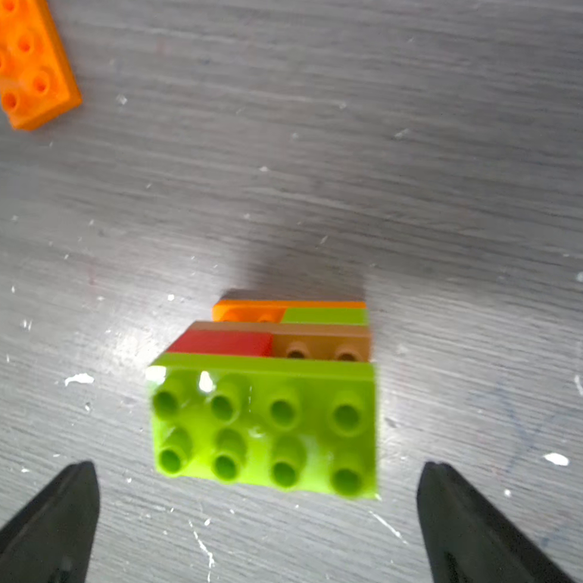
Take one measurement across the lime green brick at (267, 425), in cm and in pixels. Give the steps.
Real span ≈ 5.4 cm
Edge pixels: (152, 419), (376, 431)
Span in the image = sqrt((376 - 152)^2 + (431 - 419)^2) = 224 px
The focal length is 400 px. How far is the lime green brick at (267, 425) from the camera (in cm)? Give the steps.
Depth = focal length * real span / span in the image = 400 * 5.4 / 224 = 9.6 cm
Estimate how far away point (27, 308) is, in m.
0.201
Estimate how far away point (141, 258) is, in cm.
18.2
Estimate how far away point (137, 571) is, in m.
0.210
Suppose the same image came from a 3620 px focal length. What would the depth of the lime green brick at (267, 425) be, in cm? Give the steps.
Depth = focal length * real span / span in the image = 3620 * 5.4 / 224 = 87.3 cm
